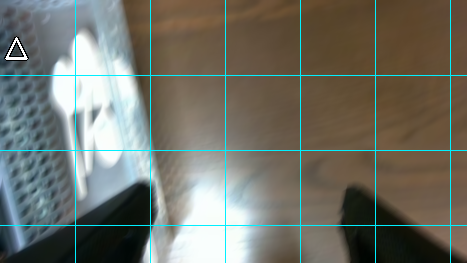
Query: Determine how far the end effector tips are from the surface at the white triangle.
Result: About 13.2 in
